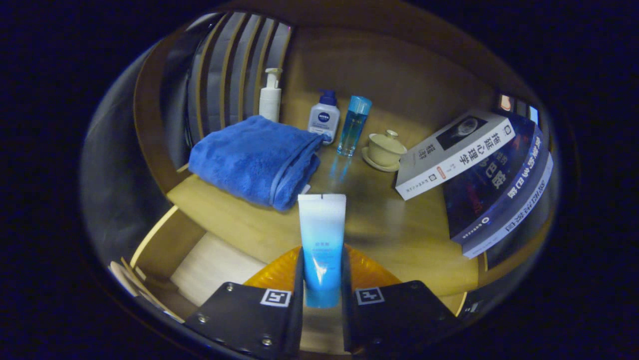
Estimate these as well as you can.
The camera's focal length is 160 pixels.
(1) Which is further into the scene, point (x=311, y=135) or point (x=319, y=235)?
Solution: point (x=311, y=135)
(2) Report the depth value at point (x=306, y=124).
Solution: roughly 38.7 centimetres
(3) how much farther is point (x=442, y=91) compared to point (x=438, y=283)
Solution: roughly 8.2 centimetres
